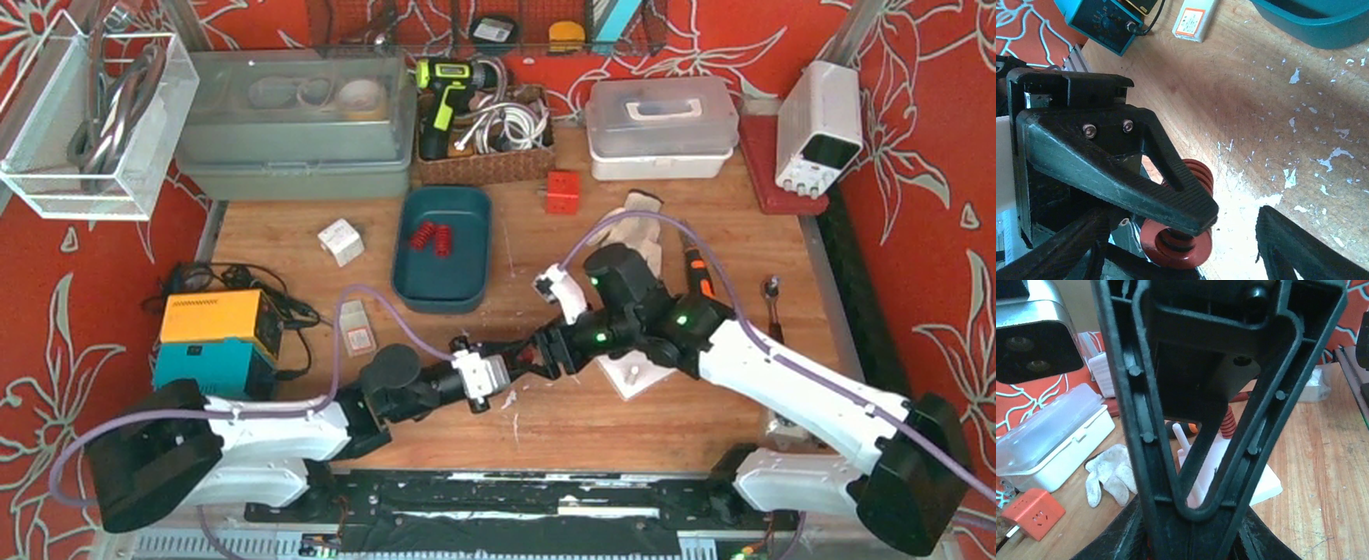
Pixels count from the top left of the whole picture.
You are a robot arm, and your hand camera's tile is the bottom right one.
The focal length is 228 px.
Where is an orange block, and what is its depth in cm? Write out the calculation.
Pixel: (1031, 512)
Endpoints: (1018, 498), (1051, 528)
Span in the image = sqrt((1051 - 1018)**2 + (528 - 498)**2) = 45 px
Real span ~ 7.7 cm
Depth = focal length * real span / span in the image = 228 * 7.7 / 45 = 39.0 cm
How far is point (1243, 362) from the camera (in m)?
0.098
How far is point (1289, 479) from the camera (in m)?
0.292
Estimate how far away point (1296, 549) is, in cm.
22.2
